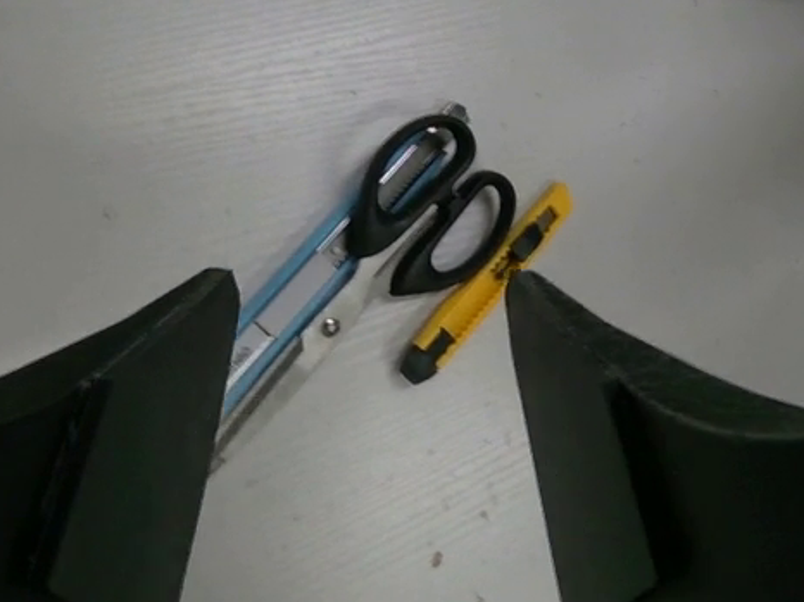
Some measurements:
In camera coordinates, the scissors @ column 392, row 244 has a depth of 24.3 cm.
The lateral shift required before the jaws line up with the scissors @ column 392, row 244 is 0.5 cm right.
